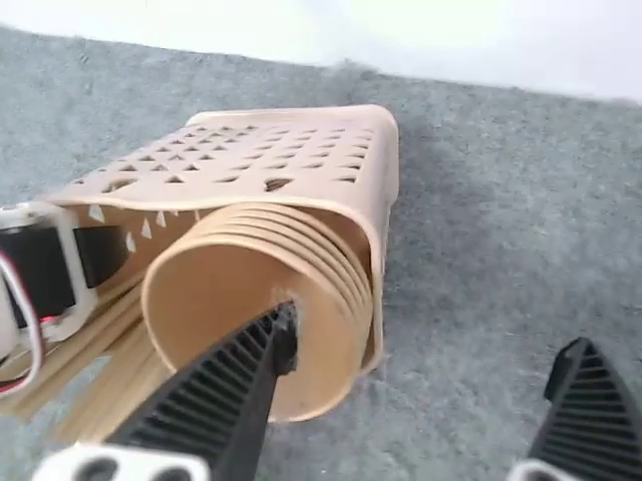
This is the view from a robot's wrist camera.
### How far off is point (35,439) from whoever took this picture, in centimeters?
Maybe 31.5 centimeters.

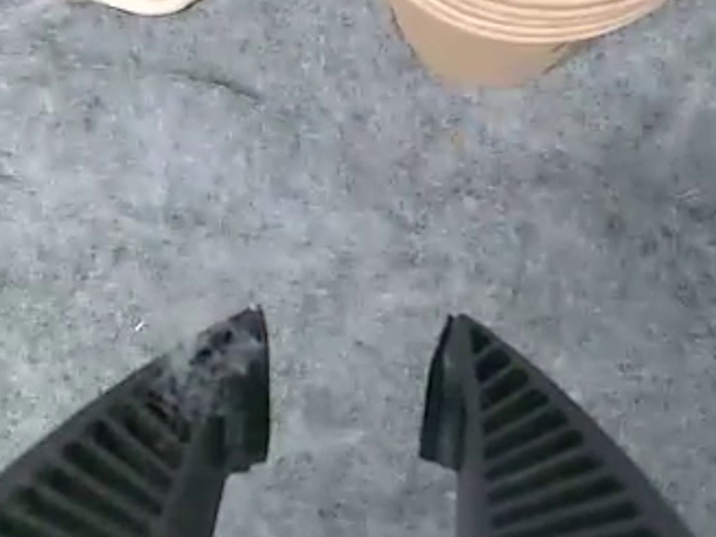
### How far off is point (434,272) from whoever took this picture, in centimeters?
Maybe 25.8 centimeters.

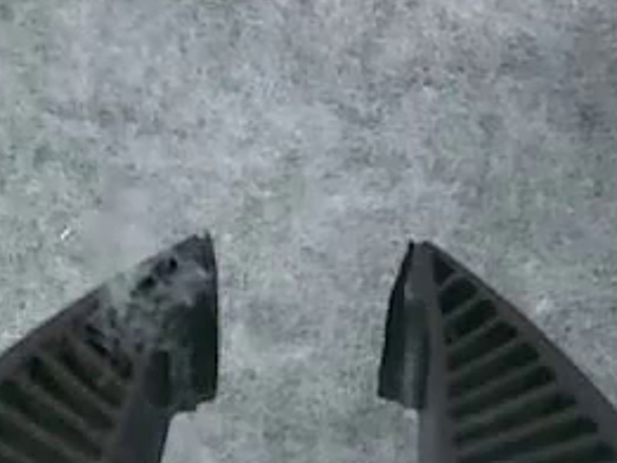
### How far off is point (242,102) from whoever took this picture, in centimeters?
Maybe 25.2 centimeters.

